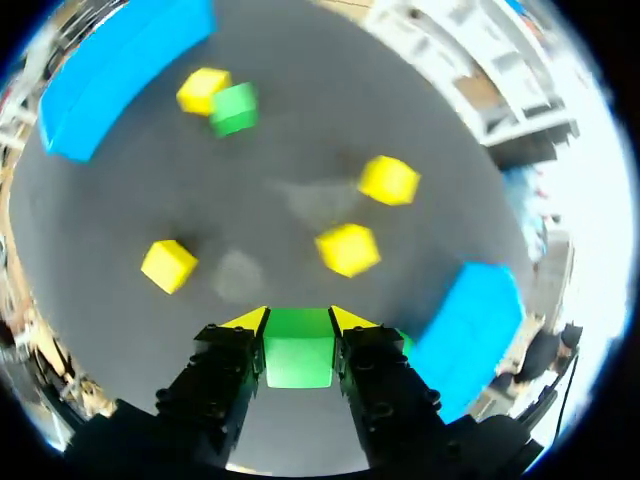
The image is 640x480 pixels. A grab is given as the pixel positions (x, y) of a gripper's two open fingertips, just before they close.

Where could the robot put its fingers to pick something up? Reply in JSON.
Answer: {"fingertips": [[372, 151], [396, 215]]}

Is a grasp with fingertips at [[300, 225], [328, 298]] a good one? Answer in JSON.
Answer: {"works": false, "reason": "slips"}

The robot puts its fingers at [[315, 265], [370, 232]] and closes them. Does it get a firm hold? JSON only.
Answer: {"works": true}

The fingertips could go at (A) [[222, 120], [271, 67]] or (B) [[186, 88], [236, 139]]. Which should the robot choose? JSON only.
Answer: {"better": "B", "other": "finger_hits_object"}

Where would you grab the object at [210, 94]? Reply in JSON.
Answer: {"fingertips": [[179, 105], [262, 115]]}

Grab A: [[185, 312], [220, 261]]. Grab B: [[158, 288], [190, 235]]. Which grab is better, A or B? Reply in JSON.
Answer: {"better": "B", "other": "misses"}

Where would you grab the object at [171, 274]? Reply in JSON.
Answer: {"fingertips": [[152, 241], [196, 286]]}

